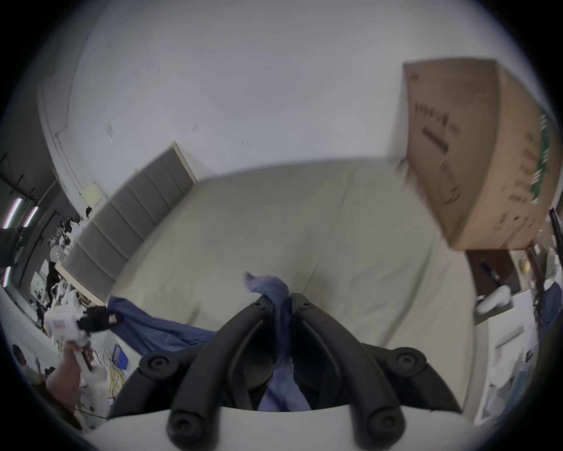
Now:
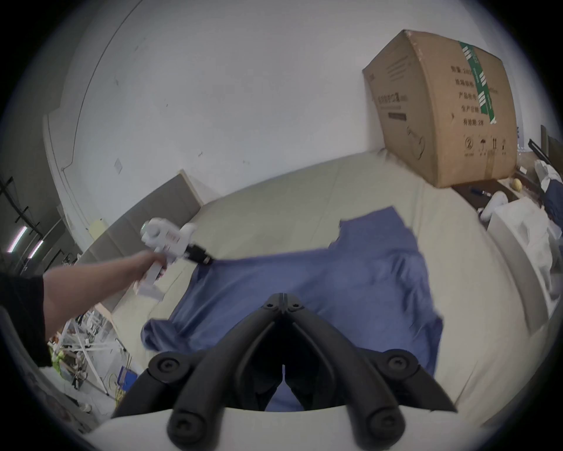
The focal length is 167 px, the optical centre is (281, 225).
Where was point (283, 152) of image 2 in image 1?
[290, 138]
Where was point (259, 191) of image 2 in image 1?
[256, 183]
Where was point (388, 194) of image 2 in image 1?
[399, 244]
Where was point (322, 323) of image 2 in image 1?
on the gripper
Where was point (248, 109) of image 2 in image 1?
[254, 83]
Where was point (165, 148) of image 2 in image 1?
[158, 117]
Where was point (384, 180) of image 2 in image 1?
[400, 216]
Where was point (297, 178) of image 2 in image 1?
[301, 178]
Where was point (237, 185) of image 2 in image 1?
[234, 165]
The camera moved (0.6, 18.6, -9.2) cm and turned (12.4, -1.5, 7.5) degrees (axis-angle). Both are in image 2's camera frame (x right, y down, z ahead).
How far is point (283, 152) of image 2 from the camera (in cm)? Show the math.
In image 1: (290, 138)
Lens distortion: too large to triangulate
Estimated depth ≈ 102.2 cm
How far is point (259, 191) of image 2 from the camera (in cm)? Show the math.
In image 1: (256, 183)
Lens distortion: small
Without the rotation = (256, 183) rotated by (-12.4, 1.5, -7.5) degrees = (258, 223)
Shift in y = 223 - 191 = 32 px
Pixels from centre = 223 - 225 = -2 px
Depth = (focal length * move down - pixels from centre * move ahead) / shift = (167 * 18.6 - (-2) * (-9.2)) / 32 = (3106.2 - 18.4) / 32 = 3087.8 / 32 = 96.5 cm
